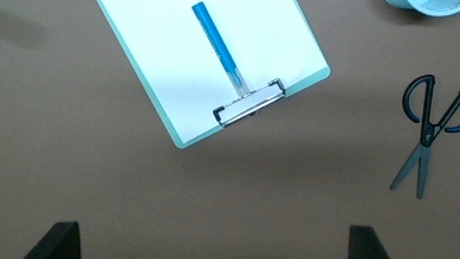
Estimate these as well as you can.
Work out how the tool tip must move in its own frame to touch the blue marker @ (x=200, y=8).
1: left by 1.8 inches, up by 3.5 inches and forward by 16.2 inches 2: right by 1.8 inches, down by 3.5 inches and forward by 16.2 inches 3: right by 1.8 inches, up by 3.5 inches and forward by 16.2 inches 4: left by 1.8 inches, down by 3.5 inches and forward by 16.2 inches

1

